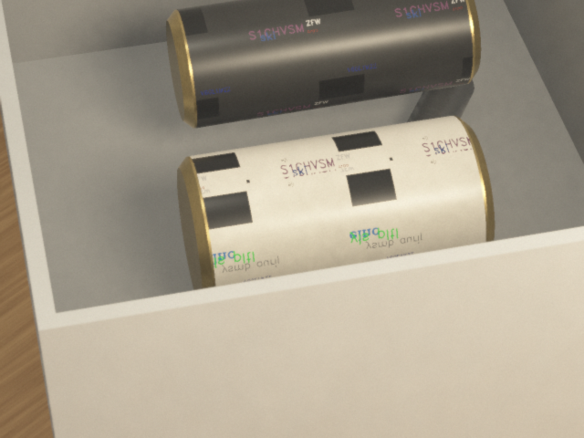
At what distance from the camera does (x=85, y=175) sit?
831 mm

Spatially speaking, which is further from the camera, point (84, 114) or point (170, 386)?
point (84, 114)

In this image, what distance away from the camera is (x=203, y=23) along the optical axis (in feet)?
2.605

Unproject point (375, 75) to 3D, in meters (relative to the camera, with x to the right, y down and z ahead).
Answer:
(0.037, -0.063, 0.804)

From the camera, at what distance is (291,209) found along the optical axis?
2.394 ft

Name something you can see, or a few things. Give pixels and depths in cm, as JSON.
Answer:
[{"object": "can", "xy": [333, 201], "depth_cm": 73.2}]

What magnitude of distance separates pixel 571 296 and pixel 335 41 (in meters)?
0.308

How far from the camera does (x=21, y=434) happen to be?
0.729 metres

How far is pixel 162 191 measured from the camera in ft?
2.702

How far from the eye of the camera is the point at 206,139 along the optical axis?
848 mm

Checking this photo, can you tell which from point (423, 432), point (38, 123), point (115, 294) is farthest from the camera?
point (38, 123)

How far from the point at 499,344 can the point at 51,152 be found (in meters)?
0.372

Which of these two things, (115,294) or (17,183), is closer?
(17,183)

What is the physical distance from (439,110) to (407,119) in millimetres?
30

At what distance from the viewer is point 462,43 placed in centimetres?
80.5

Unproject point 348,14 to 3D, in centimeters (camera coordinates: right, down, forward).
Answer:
(2.4, -8.9, 79.9)

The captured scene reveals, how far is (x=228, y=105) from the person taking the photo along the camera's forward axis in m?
0.798

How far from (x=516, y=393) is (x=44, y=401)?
0.870 ft
